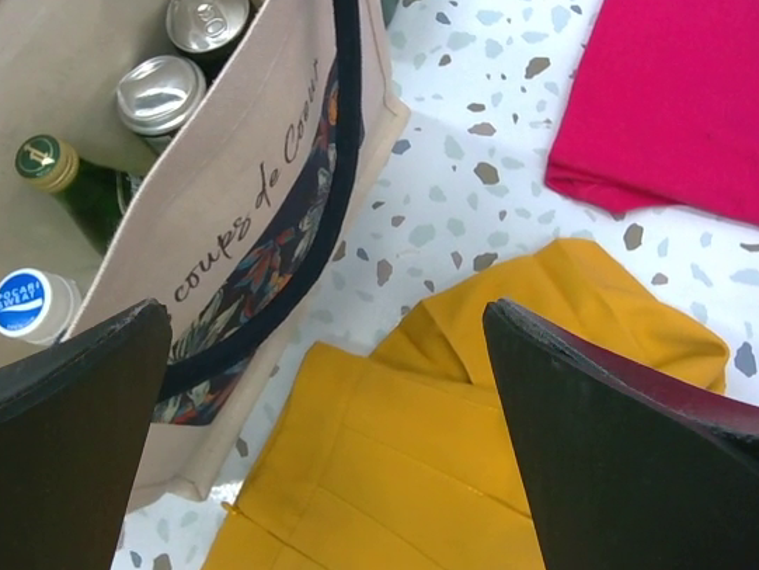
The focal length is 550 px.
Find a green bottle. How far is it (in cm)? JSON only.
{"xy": [96, 194], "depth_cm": 30.9}
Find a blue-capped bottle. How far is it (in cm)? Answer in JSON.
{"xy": [35, 303], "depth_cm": 22.6}
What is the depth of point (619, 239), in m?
0.392
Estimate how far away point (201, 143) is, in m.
0.195
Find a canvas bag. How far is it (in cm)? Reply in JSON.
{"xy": [7, 40], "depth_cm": 27.1}
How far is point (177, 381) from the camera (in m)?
0.226
